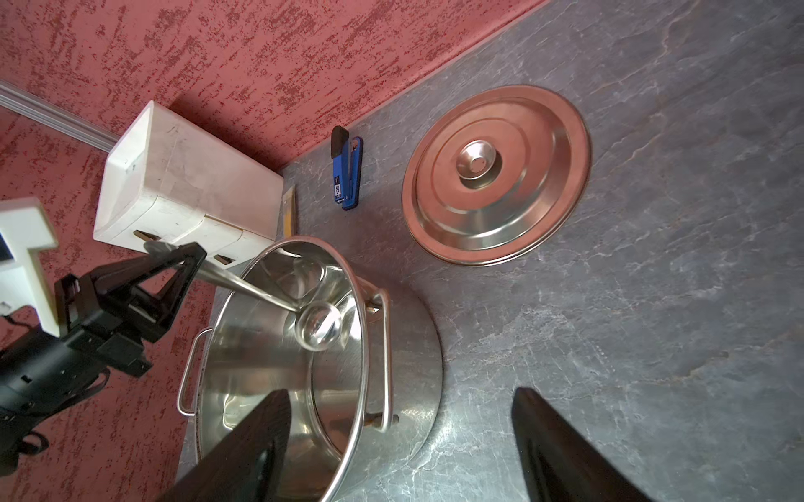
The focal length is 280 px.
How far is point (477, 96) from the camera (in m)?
0.45
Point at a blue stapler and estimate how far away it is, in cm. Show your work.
Location: (346, 174)
Edge pixels: (347, 131), (347, 210)
Size in the image = 210 - 131 = 79 px
Real size ≈ 15.0 cm
Distance = focal length × real size / size in the image = 280 × 15.0 / 79 = 53.2 cm
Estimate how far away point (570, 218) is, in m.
0.33
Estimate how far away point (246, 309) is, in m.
0.39
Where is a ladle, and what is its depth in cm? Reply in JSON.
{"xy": [317, 326], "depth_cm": 44.0}
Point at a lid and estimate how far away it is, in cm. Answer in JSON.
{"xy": [496, 174], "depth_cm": 37.6}
